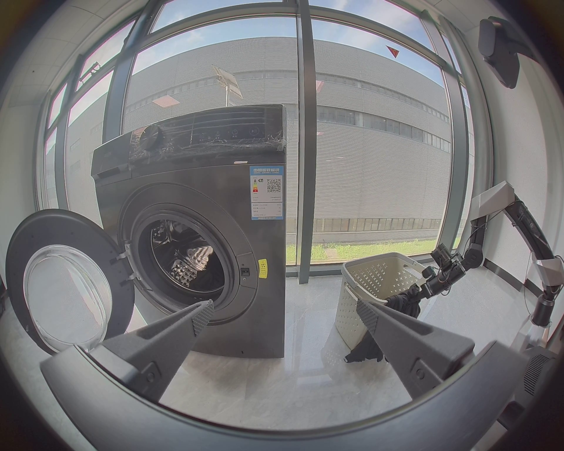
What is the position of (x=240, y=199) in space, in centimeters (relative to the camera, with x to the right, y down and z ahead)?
(-8.2, -5.2, 29.5)

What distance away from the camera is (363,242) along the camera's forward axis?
1021 mm

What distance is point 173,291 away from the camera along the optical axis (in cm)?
41.4

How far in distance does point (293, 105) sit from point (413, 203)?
1.103 meters

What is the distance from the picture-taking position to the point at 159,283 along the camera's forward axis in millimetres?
387

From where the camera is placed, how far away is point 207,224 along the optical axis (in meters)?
0.319

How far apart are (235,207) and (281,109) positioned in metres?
0.211

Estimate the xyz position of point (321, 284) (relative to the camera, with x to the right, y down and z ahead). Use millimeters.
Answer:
(269, 399, 967)

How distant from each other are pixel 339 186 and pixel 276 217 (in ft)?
2.334

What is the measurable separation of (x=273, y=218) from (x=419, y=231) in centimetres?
138.9

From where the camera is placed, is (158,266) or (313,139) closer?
(158,266)

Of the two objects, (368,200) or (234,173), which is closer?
(234,173)

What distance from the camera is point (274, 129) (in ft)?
0.816

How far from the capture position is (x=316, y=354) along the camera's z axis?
1.651ft

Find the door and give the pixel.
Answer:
(64, 293)

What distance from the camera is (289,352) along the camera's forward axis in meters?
0.521

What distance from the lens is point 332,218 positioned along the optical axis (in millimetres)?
949

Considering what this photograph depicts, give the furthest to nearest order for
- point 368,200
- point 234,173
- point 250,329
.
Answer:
1. point 368,200
2. point 250,329
3. point 234,173
